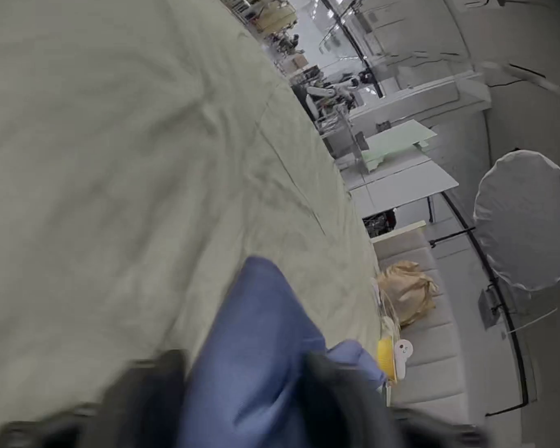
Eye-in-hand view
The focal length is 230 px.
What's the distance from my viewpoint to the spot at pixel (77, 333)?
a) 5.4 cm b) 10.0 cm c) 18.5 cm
a
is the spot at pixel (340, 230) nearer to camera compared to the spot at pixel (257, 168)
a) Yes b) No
b
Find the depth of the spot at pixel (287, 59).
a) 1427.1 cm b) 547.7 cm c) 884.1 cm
b
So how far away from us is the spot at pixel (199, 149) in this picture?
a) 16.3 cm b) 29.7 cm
a
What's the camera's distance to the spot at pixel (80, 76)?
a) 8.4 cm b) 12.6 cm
a
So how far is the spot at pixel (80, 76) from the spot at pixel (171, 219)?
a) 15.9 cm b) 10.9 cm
b
